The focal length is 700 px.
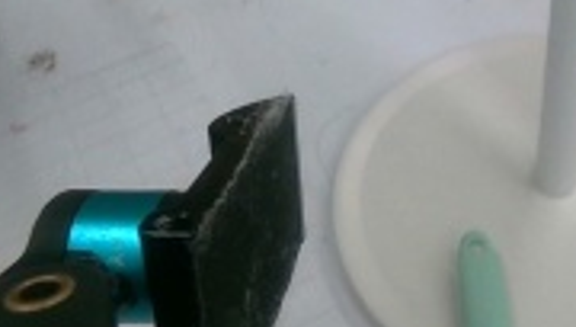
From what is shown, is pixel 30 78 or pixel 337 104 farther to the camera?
pixel 30 78

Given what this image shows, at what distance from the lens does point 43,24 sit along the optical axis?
0.485 meters

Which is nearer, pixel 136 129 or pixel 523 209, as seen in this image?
pixel 523 209

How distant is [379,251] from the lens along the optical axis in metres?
0.306

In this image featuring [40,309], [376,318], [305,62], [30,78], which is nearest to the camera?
[40,309]

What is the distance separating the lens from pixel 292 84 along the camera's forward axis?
40.1 cm

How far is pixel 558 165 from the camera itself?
0.938 ft

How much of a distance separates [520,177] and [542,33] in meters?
0.119

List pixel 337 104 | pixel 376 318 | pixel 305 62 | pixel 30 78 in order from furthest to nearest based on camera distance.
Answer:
pixel 30 78 > pixel 305 62 > pixel 337 104 > pixel 376 318

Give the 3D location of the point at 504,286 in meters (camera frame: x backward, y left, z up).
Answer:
(-0.272, -0.087, -0.050)

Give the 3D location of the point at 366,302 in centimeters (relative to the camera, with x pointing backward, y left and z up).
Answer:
(-29.3, -3.3, -5.8)

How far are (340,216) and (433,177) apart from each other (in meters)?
0.047

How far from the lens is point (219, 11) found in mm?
459

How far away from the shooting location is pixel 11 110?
1.420 ft

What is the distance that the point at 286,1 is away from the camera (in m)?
0.453

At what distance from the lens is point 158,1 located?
0.478 metres

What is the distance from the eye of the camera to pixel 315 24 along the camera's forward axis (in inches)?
17.00

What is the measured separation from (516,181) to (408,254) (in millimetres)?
63

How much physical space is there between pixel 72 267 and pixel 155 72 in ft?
1.214

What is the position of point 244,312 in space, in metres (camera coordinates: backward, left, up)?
(-0.081, 0.004, -0.016)

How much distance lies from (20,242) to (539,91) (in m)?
0.266

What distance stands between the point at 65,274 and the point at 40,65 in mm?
412

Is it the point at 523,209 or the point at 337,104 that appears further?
the point at 337,104
